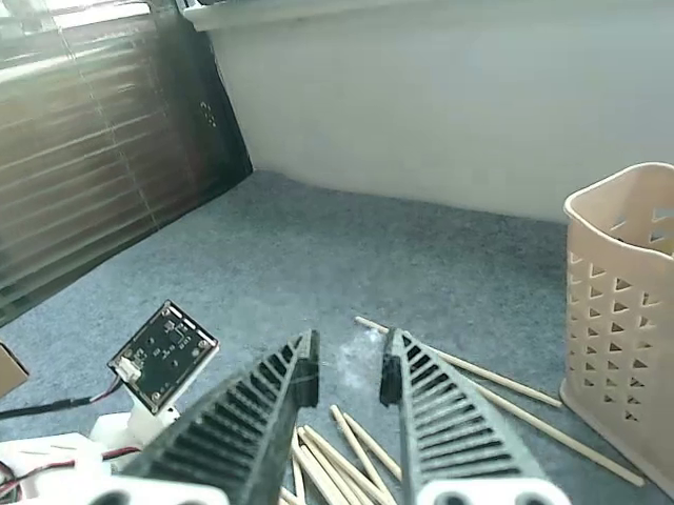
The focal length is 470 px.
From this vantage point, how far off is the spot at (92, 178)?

69.3 centimeters

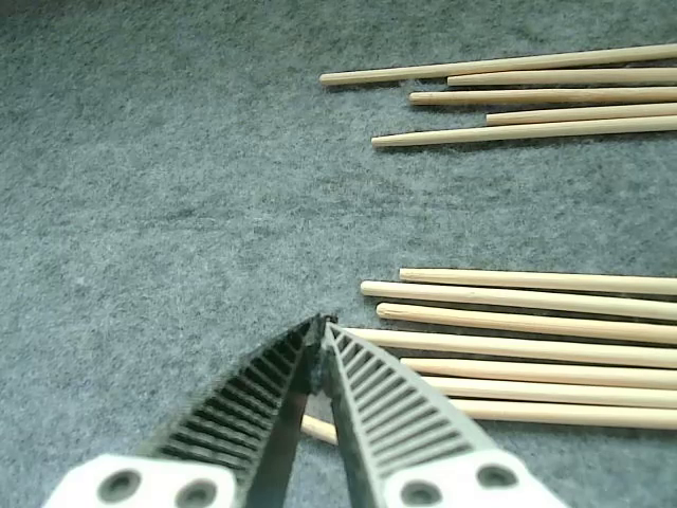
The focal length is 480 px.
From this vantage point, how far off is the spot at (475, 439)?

8.3 centimeters

